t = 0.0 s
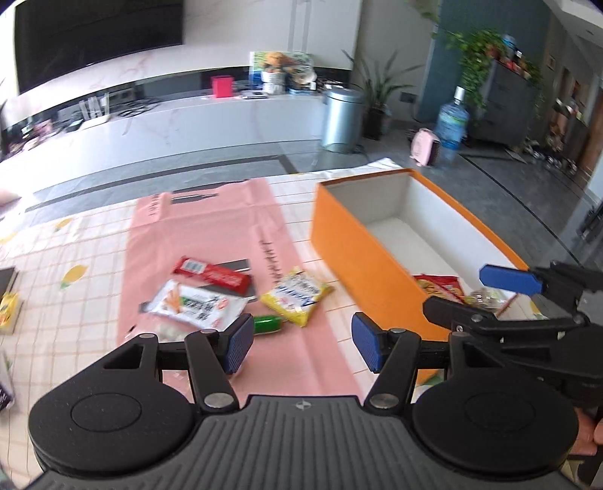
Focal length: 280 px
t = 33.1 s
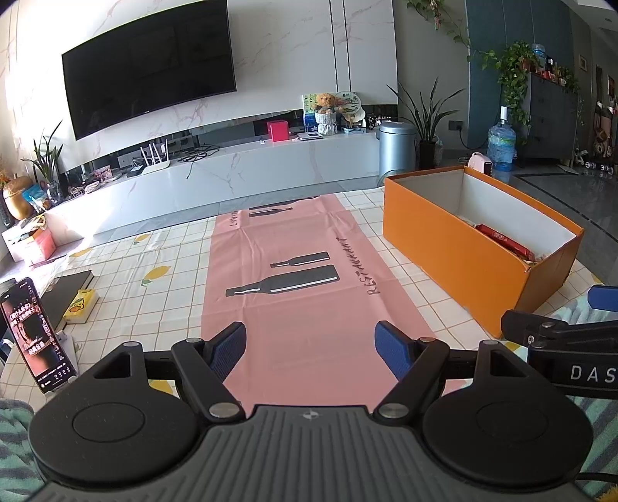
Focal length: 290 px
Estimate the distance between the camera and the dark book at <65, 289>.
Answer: 0.442 m
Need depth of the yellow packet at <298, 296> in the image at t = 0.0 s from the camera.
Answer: 0.372 m
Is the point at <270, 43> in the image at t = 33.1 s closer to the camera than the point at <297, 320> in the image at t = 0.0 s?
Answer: no
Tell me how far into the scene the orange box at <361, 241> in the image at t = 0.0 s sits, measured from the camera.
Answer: 0.336 m
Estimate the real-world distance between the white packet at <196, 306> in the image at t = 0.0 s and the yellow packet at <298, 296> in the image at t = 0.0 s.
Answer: 0.135 m
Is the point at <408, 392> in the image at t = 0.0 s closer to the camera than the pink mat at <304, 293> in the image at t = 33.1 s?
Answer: yes
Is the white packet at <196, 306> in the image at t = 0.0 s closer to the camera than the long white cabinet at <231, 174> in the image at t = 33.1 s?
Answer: yes
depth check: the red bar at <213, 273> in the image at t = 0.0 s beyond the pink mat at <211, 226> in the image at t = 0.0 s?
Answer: no
